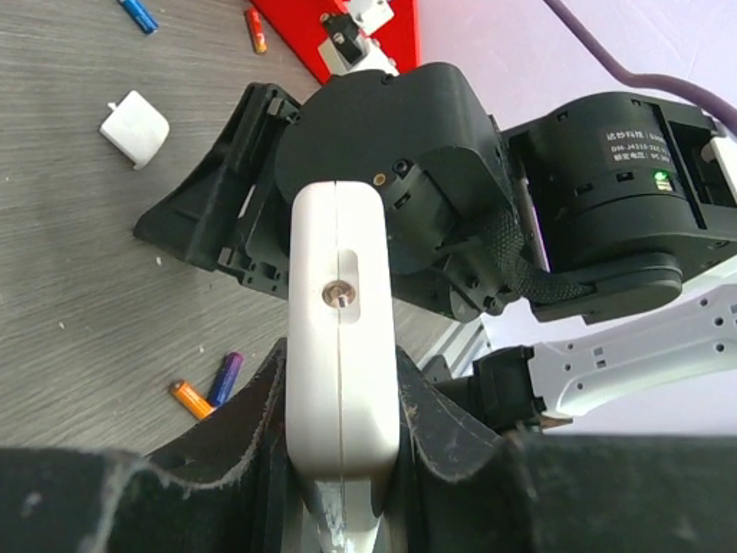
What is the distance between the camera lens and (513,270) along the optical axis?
214mm

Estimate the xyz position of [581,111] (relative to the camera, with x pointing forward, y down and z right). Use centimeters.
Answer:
(22.3, -6.5, 8.3)

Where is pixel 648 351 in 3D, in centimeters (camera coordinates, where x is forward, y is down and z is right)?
(44.3, 5.9, 21.9)

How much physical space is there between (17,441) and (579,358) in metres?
0.414

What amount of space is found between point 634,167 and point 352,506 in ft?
0.555

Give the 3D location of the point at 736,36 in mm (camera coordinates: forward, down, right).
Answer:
(670, -282, 433)

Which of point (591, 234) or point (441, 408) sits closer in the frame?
point (441, 408)

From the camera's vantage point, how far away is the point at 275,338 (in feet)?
1.398

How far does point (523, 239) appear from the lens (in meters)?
0.210

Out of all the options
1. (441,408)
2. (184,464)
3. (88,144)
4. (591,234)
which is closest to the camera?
(184,464)

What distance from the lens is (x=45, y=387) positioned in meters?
0.262

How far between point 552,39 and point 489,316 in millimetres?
402

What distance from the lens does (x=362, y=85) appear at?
0.188 metres

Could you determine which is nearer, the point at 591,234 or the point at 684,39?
the point at 591,234

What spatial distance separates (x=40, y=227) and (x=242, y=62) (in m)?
0.274

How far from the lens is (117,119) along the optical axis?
34.5 cm

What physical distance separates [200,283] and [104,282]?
0.074m

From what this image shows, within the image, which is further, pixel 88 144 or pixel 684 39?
pixel 684 39

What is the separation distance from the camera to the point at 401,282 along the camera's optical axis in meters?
0.244

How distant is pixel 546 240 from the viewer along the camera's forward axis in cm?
22.2

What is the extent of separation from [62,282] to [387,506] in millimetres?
247

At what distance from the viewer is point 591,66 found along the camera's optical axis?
73.7 centimetres

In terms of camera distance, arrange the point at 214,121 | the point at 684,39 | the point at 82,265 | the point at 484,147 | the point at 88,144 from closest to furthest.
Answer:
the point at 484,147
the point at 82,265
the point at 88,144
the point at 214,121
the point at 684,39
